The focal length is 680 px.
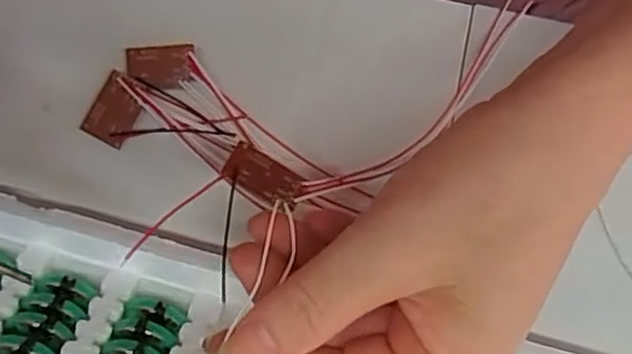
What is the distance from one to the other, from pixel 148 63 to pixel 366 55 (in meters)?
0.09

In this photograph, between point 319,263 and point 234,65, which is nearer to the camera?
point 319,263

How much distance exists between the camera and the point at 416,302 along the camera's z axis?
197 millimetres

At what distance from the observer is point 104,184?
0.28 meters

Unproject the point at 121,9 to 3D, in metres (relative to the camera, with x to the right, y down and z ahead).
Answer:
(-0.085, -0.073, 0.292)

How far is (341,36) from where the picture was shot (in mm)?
296

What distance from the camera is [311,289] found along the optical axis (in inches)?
7.62

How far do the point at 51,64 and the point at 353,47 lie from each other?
0.13 m

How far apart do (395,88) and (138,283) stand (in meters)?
0.13

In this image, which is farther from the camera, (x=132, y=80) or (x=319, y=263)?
(x=132, y=80)

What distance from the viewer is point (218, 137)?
281 mm

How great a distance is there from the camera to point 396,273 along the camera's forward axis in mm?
188

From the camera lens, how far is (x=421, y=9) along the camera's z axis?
29.7 centimetres

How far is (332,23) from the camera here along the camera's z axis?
297 millimetres

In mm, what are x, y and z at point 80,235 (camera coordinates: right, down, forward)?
(-87, 22, 250)

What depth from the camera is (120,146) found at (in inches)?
11.11

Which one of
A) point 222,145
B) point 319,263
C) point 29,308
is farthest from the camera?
point 222,145

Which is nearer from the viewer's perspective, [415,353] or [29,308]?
[415,353]

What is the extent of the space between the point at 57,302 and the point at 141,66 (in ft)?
0.34

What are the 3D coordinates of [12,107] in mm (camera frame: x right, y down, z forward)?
(-130, -30, 289)

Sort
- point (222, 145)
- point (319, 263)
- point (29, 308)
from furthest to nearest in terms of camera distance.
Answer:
point (222, 145) > point (29, 308) > point (319, 263)

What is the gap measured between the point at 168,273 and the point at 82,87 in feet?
0.31

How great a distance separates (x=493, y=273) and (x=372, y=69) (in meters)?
0.13
